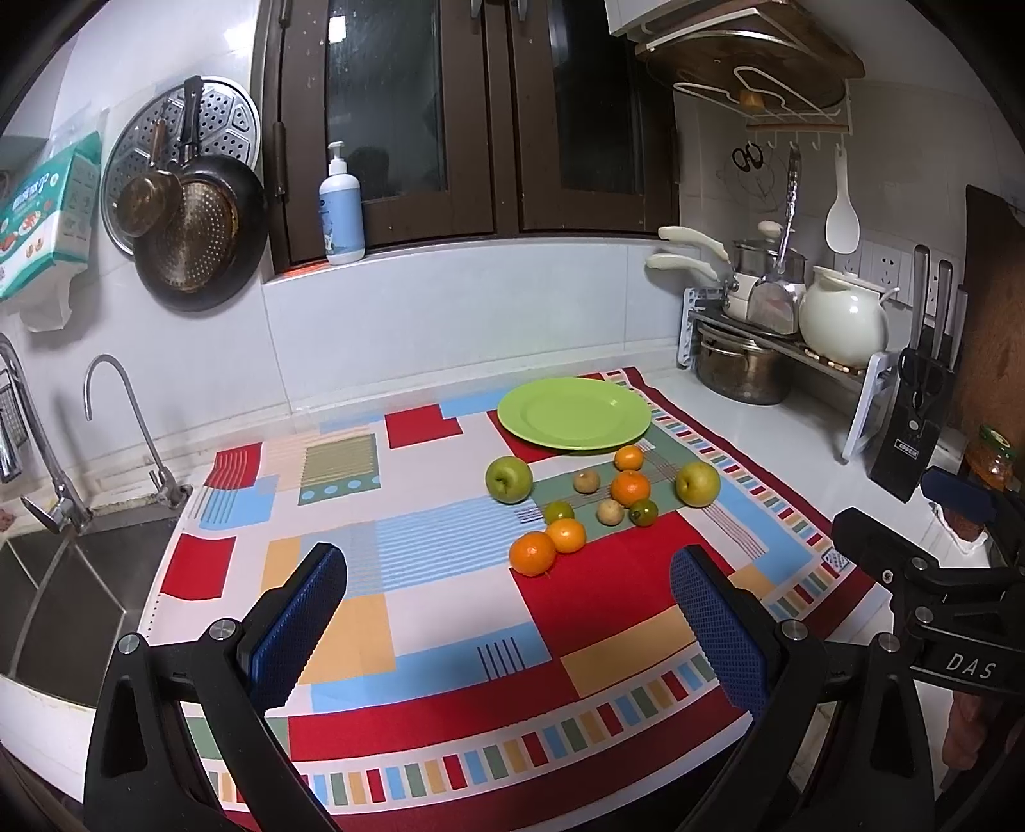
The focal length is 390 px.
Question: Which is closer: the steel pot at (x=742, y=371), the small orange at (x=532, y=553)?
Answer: The small orange.

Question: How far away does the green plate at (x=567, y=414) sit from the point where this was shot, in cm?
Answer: 57.6 cm.

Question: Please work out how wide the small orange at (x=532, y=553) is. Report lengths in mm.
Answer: 39 mm.

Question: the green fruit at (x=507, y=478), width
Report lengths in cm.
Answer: 4.8 cm.

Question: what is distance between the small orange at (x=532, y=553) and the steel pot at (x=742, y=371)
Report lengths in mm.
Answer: 503 mm.

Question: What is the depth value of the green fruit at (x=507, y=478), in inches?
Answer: 15.6 in.

